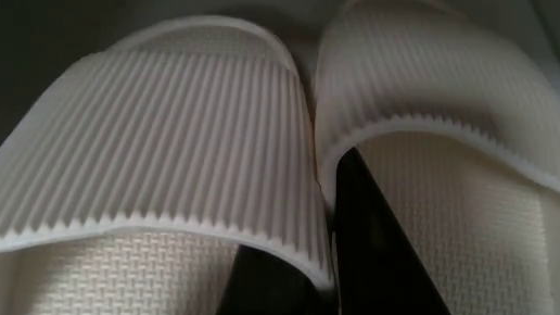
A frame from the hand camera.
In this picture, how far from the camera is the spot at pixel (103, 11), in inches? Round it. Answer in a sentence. The spot at pixel (103, 11) lies at roughly 9 in from the camera.
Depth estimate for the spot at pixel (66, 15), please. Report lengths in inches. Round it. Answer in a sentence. From the viewpoint of this photo, the spot at pixel (66, 15) is 9 in away.
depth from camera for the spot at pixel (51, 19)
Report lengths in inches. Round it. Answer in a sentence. Looking through the camera, the spot at pixel (51, 19) is about 9 in away.
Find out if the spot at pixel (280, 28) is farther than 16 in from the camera no
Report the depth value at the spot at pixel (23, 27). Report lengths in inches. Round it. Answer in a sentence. The depth of the spot at pixel (23, 27) is 9 in.
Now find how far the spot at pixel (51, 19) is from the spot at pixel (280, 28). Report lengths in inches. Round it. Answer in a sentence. The straight-line distance between the spot at pixel (280, 28) and the spot at pixel (51, 19) is 6 in.
